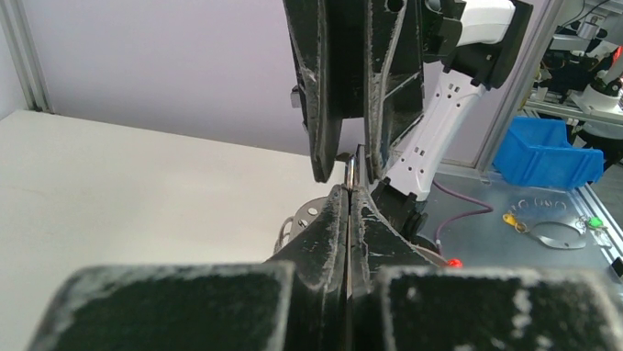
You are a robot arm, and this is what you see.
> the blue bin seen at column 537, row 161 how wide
Roughly 0.237 metres.
